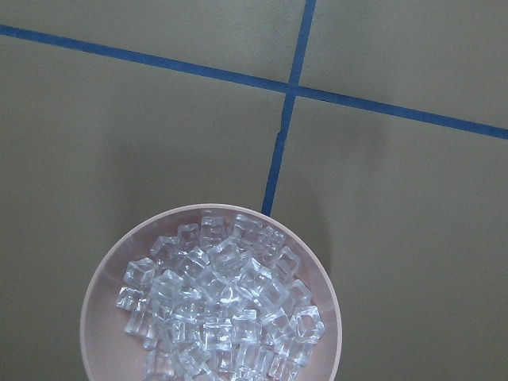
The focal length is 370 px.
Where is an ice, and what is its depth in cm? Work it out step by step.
Pixel: (140, 273)
Edges: (135, 286), (145, 258)
Size in pixels = sqrt((145 - 135)**2 + (286 - 258)**2) = 30 px
True size ~ 2.6 cm
Depth = focal length * true size / size in pixels = 370 * 2.6 / 30 = 32.1 cm
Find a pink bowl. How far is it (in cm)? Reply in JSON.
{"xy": [113, 355], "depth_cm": 31.6}
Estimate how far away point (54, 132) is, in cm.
37.7
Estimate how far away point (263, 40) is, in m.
0.375
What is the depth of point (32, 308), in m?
0.379
